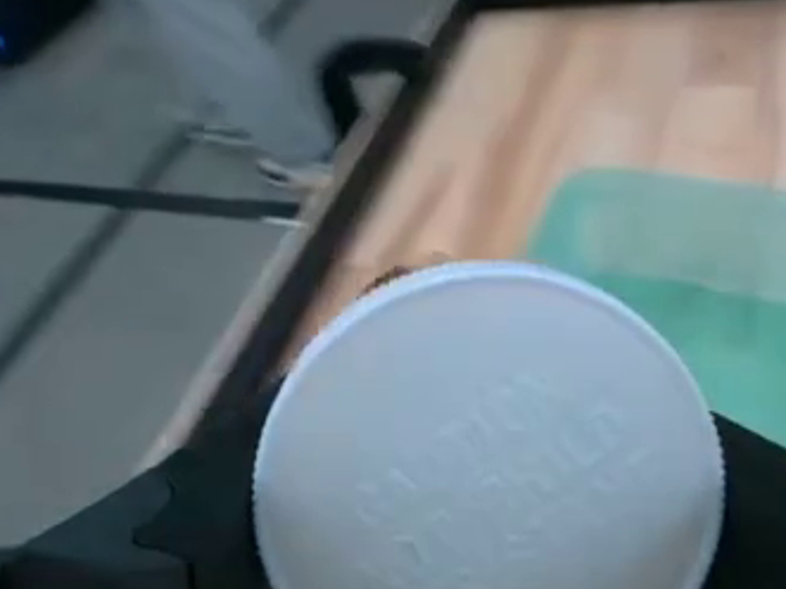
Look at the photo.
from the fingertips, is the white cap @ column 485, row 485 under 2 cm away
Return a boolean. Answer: false
